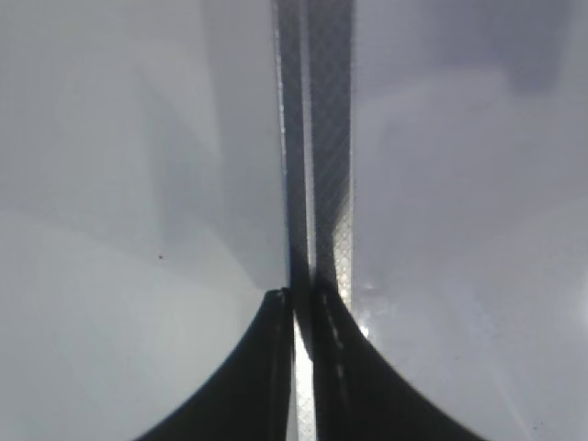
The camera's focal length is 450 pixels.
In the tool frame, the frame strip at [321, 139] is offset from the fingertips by 0 cm right, 5 cm up and 1 cm forward.
